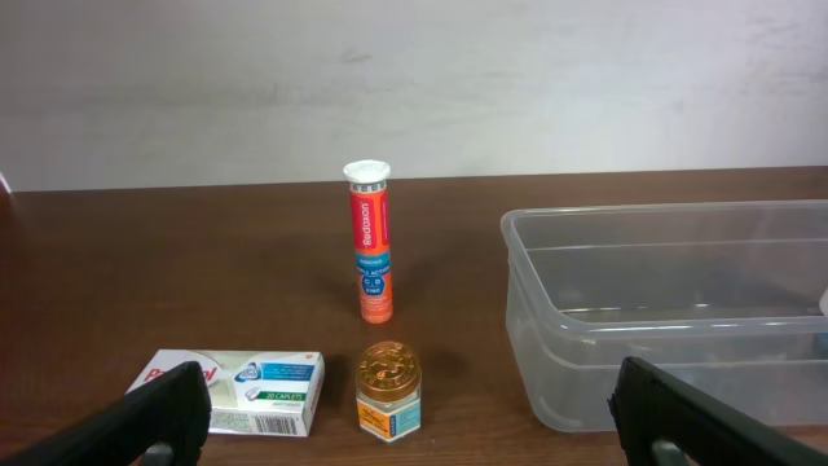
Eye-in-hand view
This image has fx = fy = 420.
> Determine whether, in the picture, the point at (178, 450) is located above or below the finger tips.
Below
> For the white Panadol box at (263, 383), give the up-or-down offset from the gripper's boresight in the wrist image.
Down 5 in
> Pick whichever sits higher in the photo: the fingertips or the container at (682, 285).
The container at (682, 285)
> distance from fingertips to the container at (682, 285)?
14 in
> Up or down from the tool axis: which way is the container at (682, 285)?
Down
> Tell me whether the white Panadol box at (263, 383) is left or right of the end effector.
Left
